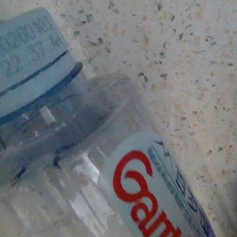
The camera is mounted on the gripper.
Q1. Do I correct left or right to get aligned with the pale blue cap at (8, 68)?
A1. left

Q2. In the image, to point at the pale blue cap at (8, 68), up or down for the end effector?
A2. up

